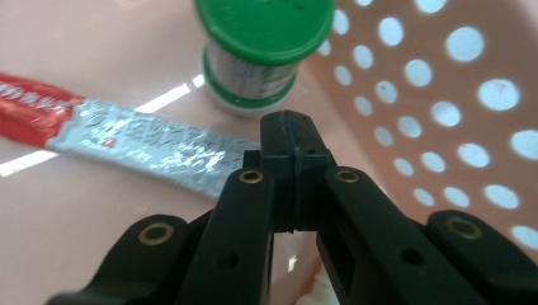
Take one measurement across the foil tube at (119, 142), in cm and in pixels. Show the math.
Actual size ≈ 2.0 cm
Edges: (114, 163), (129, 109)
Size in the image = √((129 - 114)² + (163 - 109)²) = 56 px
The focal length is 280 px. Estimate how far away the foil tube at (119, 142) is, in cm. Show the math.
Depth = focal length × actual size / size in the image = 280 × 2.0 / 56 = 10.0 cm
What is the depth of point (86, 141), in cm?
9.7
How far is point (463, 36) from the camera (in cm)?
6.7
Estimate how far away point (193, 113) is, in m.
0.121
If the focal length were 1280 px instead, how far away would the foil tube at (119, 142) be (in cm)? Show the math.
Depth = focal length × actual size / size in the image = 1280 × 2.0 / 56 = 45.7 cm
